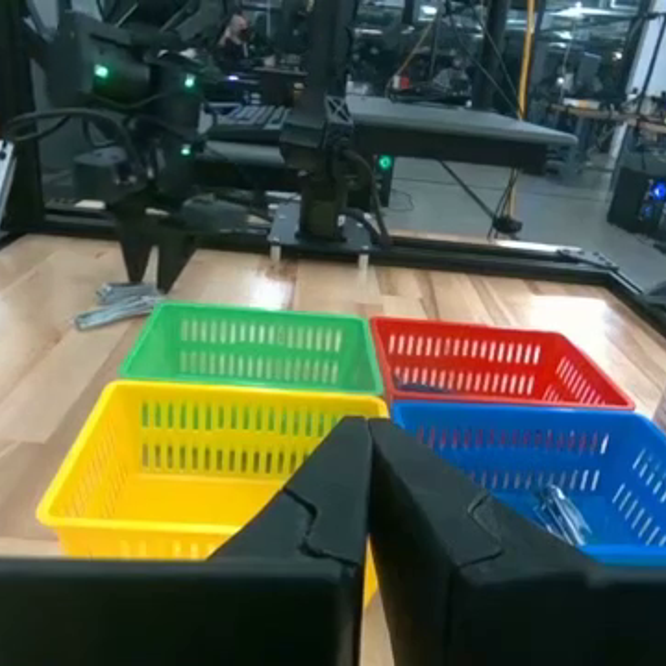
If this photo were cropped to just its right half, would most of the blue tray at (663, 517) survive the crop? Yes.
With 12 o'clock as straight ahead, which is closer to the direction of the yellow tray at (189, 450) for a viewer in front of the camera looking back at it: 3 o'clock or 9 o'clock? 3 o'clock.
